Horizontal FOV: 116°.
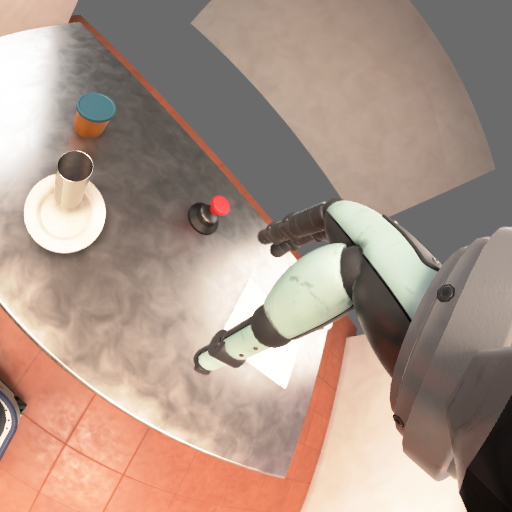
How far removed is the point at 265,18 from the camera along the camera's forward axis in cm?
262.7

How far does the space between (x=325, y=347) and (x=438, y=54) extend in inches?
168.42

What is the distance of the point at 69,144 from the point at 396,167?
4.32 metres

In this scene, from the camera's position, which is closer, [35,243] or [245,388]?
[35,243]

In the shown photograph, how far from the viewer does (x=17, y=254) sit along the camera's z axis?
1.022 feet

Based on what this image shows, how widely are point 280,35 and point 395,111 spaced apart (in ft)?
6.88

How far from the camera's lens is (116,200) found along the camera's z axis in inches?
19.70

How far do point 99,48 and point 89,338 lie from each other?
936mm

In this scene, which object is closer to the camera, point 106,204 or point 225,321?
point 106,204

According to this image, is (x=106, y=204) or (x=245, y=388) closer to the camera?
(x=106, y=204)

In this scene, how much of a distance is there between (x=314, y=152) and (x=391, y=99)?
1593mm

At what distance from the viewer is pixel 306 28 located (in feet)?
8.48

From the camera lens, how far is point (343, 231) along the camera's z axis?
88mm

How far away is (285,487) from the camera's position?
4.641 feet

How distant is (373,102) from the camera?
3.02m

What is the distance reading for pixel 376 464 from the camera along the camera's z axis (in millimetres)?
1400

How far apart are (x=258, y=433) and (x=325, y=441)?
1.99 m

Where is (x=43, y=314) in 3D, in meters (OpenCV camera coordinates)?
(-0.372, 0.103, 0.323)

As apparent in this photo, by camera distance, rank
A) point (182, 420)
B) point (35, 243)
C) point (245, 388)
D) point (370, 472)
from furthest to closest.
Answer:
point (370, 472) > point (245, 388) > point (182, 420) > point (35, 243)

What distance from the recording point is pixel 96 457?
767 millimetres

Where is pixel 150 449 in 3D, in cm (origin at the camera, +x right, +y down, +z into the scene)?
(-55.9, 102.6, 97.7)

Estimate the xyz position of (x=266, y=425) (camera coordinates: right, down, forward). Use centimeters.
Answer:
(2.8, 45.9, 57.6)

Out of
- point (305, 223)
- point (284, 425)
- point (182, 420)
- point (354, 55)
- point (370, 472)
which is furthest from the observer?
point (354, 55)
